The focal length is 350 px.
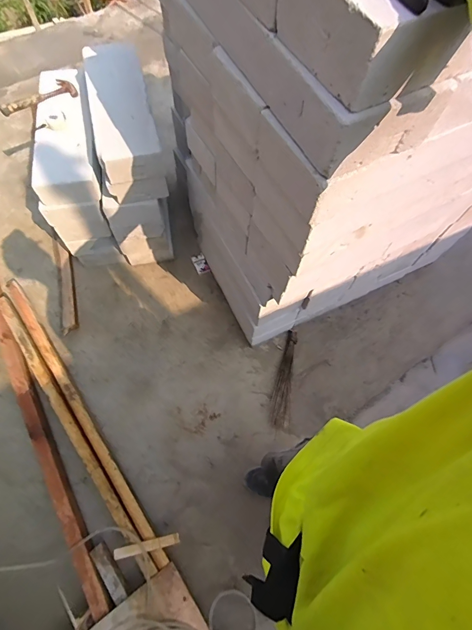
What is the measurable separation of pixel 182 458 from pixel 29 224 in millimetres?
1368

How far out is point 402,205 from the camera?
0.767 m

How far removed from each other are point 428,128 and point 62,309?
1478 mm

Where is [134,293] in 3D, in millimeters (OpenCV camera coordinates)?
(-466, -101, 1596)

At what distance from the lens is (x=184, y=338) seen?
1517 mm

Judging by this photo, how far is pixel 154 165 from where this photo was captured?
1149 mm

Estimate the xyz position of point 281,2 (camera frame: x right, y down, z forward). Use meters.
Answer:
(0.063, -0.434, 0.481)

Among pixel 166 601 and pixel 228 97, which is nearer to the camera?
pixel 228 97

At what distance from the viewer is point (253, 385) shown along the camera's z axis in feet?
4.672

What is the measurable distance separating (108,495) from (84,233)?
3.245 feet

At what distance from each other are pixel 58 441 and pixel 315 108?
4.493 feet

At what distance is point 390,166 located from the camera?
0.595 meters

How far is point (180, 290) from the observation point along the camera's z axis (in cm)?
160.4

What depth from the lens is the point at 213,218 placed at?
1.226 meters

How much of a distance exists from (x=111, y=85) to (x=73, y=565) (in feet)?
5.341

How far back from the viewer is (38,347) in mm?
1369

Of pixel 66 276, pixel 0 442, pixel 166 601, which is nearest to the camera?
pixel 166 601

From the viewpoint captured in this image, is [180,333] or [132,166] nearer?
[132,166]

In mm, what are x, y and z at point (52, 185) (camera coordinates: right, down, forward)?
(-618, -435, 1167)

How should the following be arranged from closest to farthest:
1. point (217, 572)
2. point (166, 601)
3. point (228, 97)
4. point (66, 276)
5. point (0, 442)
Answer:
point (228, 97), point (166, 601), point (217, 572), point (0, 442), point (66, 276)

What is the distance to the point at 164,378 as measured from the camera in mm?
1433

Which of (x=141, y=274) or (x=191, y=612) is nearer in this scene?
(x=191, y=612)

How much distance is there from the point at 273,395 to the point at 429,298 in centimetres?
85.1
